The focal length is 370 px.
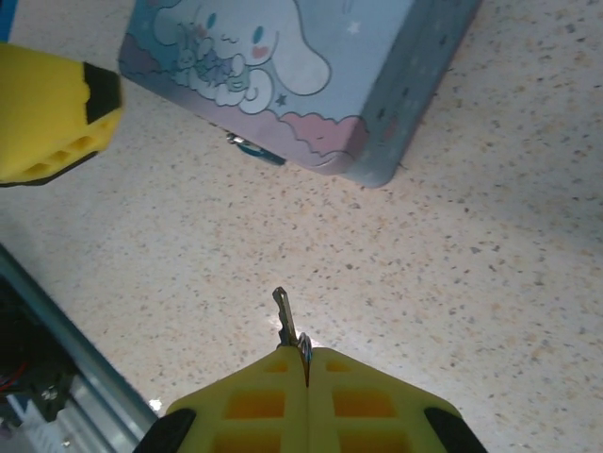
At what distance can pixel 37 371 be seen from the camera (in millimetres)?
374

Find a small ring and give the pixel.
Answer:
[303, 344]

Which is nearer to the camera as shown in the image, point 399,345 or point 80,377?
point 399,345

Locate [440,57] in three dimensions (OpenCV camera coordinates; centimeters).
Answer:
(6.9, -8.7, 18.3)

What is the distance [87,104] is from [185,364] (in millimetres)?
214

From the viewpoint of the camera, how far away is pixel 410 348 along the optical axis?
20.4 cm

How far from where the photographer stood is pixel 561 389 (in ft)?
0.554

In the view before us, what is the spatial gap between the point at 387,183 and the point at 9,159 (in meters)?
0.180

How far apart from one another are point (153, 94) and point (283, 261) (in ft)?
0.662

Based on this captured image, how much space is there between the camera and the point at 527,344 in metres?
0.176

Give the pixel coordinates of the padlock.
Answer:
(246,143)

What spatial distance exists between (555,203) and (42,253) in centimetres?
47.7

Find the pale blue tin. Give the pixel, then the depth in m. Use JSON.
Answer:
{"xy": [415, 103], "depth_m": 0.187}

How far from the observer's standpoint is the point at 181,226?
0.300 metres

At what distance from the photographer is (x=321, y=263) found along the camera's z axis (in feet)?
0.768

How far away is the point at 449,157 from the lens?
7.80 inches

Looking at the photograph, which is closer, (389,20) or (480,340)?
(389,20)

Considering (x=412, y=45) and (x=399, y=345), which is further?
(x=399, y=345)

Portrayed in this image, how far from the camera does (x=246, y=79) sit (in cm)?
17.5

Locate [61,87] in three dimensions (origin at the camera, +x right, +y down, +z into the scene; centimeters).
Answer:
(-9.5, -5.6, 14.4)

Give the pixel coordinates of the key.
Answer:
[282, 315]
